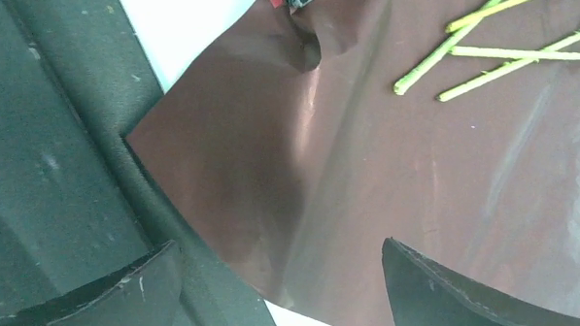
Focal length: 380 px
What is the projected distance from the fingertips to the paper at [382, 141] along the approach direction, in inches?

Roughly 3.2 in ahead of the tips.

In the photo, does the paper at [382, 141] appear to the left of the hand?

No

